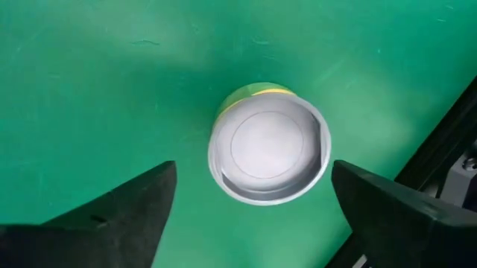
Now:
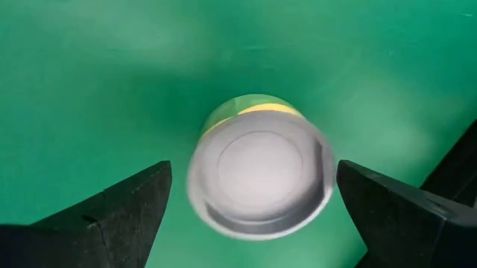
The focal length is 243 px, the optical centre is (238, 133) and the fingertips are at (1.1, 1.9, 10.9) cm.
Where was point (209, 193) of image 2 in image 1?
[224, 166]
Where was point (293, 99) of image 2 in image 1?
[295, 87]
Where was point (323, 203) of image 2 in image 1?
[320, 173]
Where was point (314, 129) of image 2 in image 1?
[313, 110]
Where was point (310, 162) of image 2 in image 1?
[310, 139]
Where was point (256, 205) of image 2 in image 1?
[263, 177]
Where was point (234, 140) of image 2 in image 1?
[246, 119]
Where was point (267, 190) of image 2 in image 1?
[273, 164]
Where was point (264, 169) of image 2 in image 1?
[270, 145]
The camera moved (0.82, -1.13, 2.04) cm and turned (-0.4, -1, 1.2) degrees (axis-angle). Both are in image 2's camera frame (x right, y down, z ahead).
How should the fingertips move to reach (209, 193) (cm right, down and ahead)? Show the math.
Match in image 1: (224, 166)
Lens distortion: small
Without the rotation = (224, 166) rotated by (0.4, 1, -1.2) degrees = (229, 164)
Disparity in y = 164 - 193 = -29 px
Pixels from centre = 164 - 133 = 31 px
Depth = (focal length · move down - pixels from centre · move ahead) / disparity = (243 · (-1.13) - 31 · 2.04) / (-29) = (-274.59 - 63.24) / (-29) = -337.83 / (-29) = 11.6 cm
Right of the camera = (x - centre x) · depth / focal length = (209 - 238) · 11.6 / 243 = -1.4 cm
Down from the camera = (y - centre y) · depth / focal length = (193 - 133) · 11.6 / 243 = 2.9 cm
From the fingertips = (right, down, depth) - fingertips = (-1.4, 2.9, 11.6) - (1.1, 1.9, 10.9) = (-2.5, 1.0, 0.7) cm
Between the fingers? maybe
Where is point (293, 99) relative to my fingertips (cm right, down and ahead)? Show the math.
Match in image 1: (295, 87)
Lens distortion: small
Without the rotation = (295, 87) rotated by (0.4, 1, -1.2) degrees = (299, 84)
Disparity in y = 84 - 99 = -15 px
Pixels from centre = 84 - 133 = -49 px
Depth = (focal length · move down - pixels from centre · move ahead) / disparity = (243 · (-1.13) - (-49) · 2.04) / (-15) = (-274.59 - (-99.96)) / (-15) = -174.63 / (-15) = 11.6 cm
Right of the camera = (x - centre x) · depth / focal length = (293 - 238) · 11.6 / 243 = 2.6 cm
Down from the camera = (y - centre y) · depth / focal length = (99 - 133) · 11.6 / 243 = -1.6 cm
From the fingertips = (right, down, depth) - fingertips = (2.6, -1.6, 11.6) - (1.1, 1.9, 10.9) = (1.5, -3.5, 0.7) cm
Between the fingers? no
